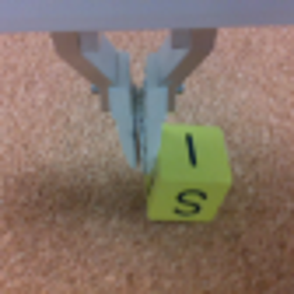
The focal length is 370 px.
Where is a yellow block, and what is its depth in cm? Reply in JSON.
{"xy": [190, 176], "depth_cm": 16.2}
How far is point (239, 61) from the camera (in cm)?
28.2
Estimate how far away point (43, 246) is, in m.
0.181
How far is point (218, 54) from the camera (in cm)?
28.6
